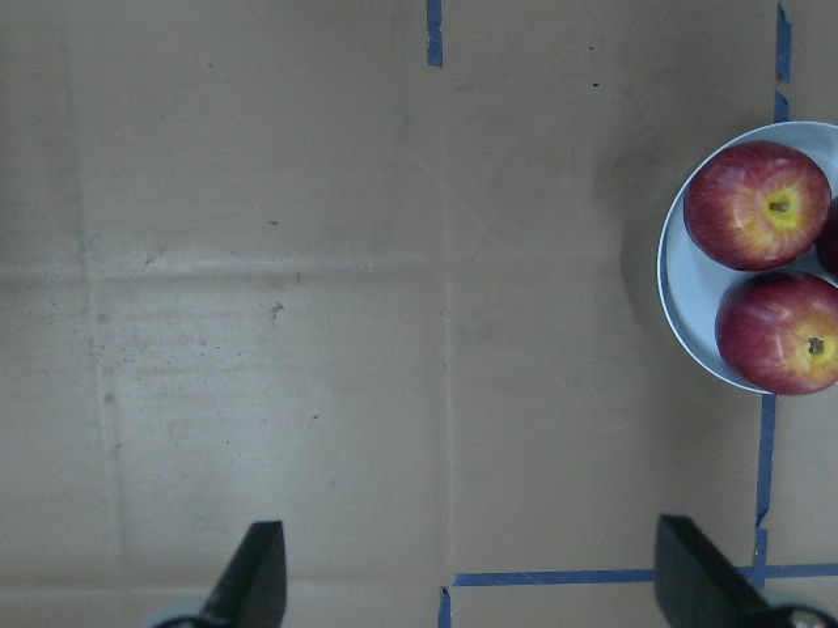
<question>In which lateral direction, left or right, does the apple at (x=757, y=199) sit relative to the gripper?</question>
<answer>right</answer>
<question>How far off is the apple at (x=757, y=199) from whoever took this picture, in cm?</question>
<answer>35cm</answer>
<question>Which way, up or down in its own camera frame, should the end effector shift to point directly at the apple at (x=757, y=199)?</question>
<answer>up</answer>
